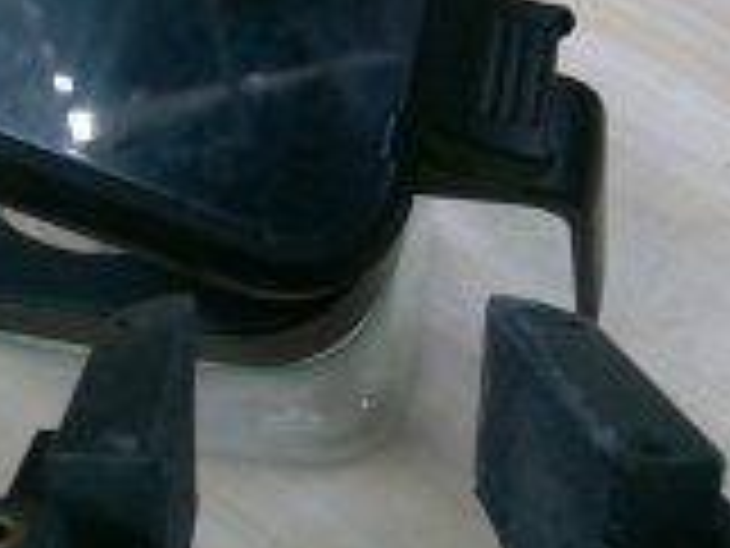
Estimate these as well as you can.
Range to the spot at pixel (505, 169)?
[A] 12 cm
[B] 18 cm
=> [A] 12 cm
Relative to the camera, is the container seen at (319, 387) farther off than the spot at pixel (319, 83)?
[A] Yes
[B] No
=> [A] Yes
Is the spot at pixel (179, 355) in excess of 20 cm from the lens?
[A] Yes
[B] No
=> [B] No
What's the extra depth of the spot at pixel (641, 278) beyond the spot at pixel (74, 269)?
[A] 5 cm
[B] 8 cm
[C] 21 cm
[D] 13 cm
=> [B] 8 cm
